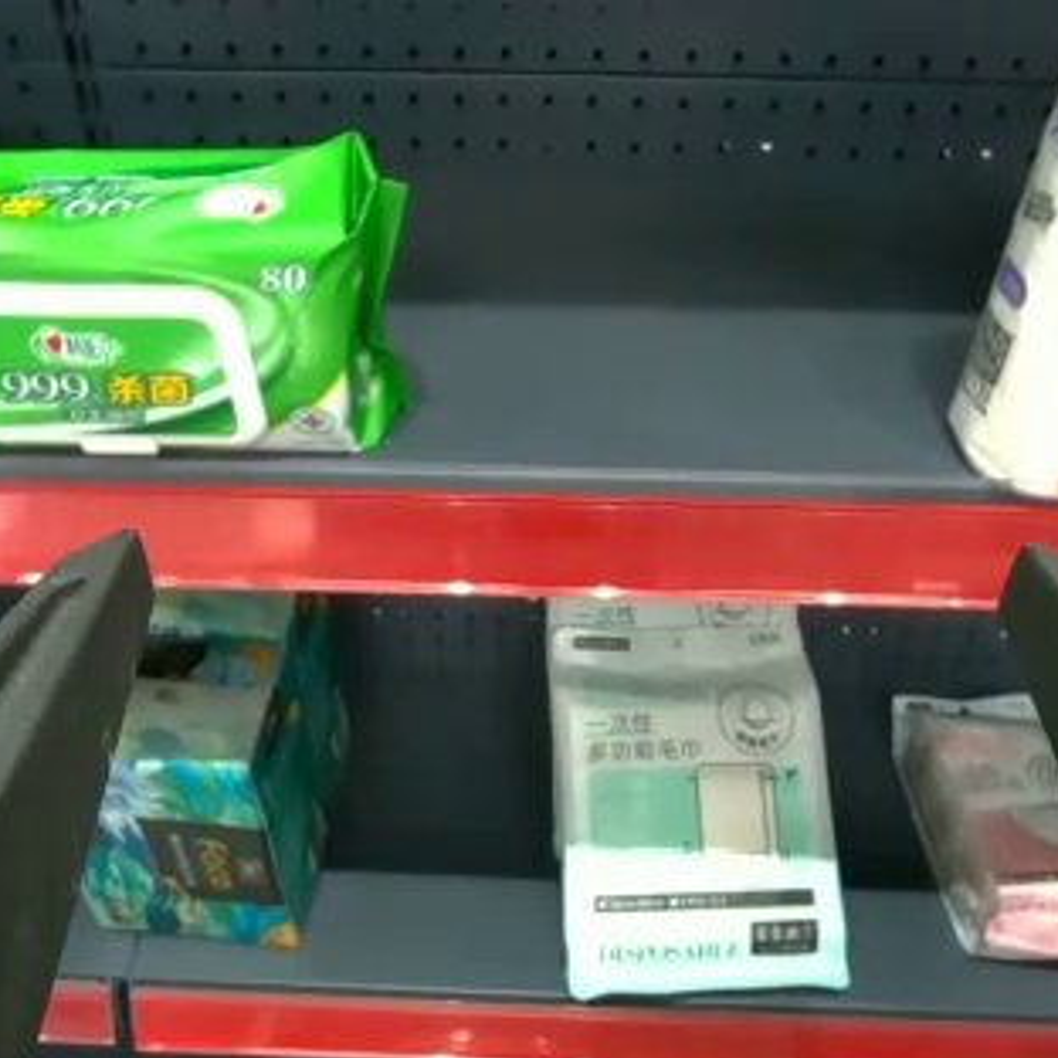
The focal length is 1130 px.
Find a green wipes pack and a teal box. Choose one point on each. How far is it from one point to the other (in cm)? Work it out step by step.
Green wipes pack: pixel (106, 303), depth ≈ 36.4 cm
Teal box: pixel (225, 761), depth ≈ 57.9 cm
Gap in the image plane ≈ 17.5 cm
Depth gap = 57.9 − 36.4 = 21.5 cm
Total distance = √(gap in the image plane² + depth gap²) = √(17.5² + 21.5²) = 27.7 cm
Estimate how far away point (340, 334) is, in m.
0.385
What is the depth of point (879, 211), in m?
0.617
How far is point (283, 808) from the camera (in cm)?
64.6
